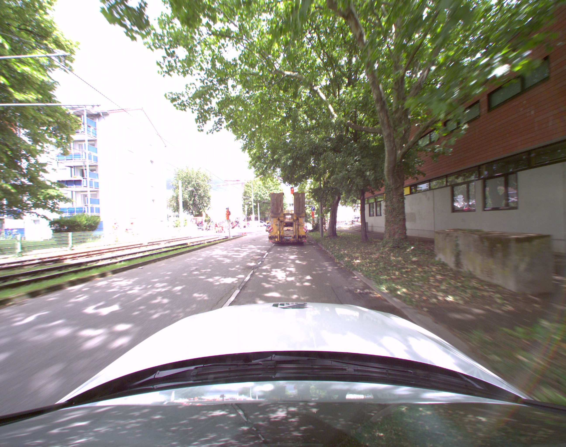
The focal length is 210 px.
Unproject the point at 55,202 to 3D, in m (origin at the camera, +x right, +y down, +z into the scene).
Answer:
(-16.23, -1.37, 14.83)

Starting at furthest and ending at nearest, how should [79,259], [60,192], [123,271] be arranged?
1. [60,192]
2. [79,259]
3. [123,271]

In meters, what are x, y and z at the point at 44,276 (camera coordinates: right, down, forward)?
(-8.23, 1.82, 7.20)

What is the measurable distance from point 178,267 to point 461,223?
14.1 metres

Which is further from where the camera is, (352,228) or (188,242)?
(352,228)

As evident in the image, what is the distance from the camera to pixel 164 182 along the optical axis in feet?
109

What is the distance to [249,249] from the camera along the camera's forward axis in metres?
12.3

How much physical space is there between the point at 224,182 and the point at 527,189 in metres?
24.8

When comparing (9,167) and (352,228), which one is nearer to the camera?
(9,167)

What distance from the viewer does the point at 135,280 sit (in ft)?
18.6

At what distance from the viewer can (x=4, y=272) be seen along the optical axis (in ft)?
25.1

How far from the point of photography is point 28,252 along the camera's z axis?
11.2 m

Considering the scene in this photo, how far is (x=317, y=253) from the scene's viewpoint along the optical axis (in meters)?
10.5

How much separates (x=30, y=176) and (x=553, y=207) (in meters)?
27.4

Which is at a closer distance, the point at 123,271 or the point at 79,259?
the point at 123,271

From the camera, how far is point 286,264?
7710 mm

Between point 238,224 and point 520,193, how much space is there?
149 ft

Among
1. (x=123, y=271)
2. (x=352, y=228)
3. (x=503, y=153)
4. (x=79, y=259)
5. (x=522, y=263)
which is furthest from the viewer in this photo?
(x=352, y=228)

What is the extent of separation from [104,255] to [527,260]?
16604 mm

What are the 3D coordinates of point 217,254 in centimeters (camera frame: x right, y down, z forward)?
(-338, 156, 1031)

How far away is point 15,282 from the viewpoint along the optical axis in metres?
6.45

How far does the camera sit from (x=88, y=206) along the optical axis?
21.9 m

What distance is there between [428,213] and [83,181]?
104ft
